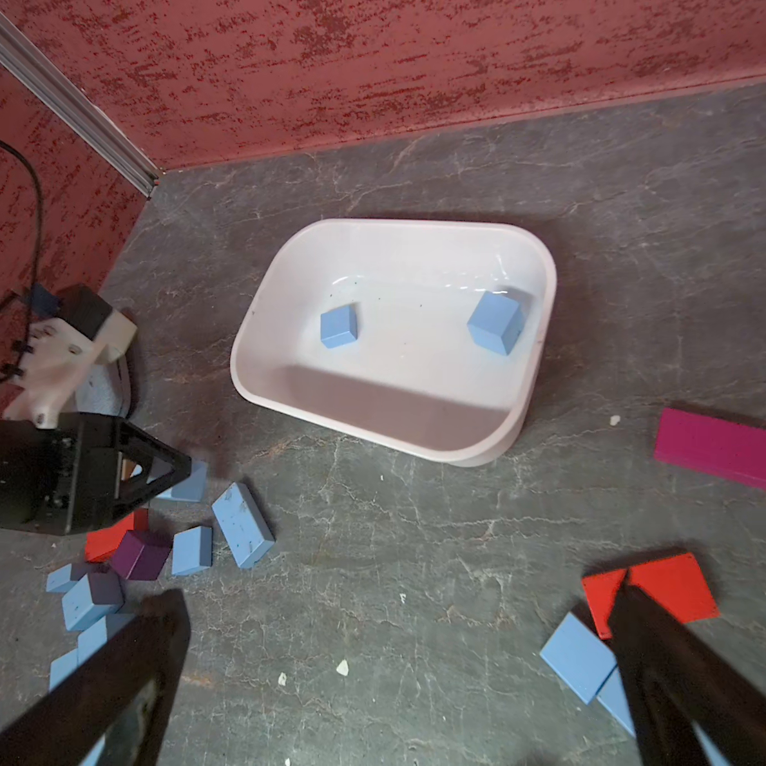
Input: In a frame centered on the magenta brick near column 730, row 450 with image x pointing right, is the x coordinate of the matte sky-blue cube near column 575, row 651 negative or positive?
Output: negative
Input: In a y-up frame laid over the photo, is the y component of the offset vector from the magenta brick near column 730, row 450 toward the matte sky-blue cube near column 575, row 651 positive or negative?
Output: negative
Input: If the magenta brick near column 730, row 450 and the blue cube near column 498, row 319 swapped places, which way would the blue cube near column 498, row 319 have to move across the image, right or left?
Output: right
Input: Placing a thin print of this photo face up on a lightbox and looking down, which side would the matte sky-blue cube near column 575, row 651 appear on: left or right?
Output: right
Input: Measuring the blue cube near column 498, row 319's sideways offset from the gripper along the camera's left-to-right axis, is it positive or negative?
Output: positive
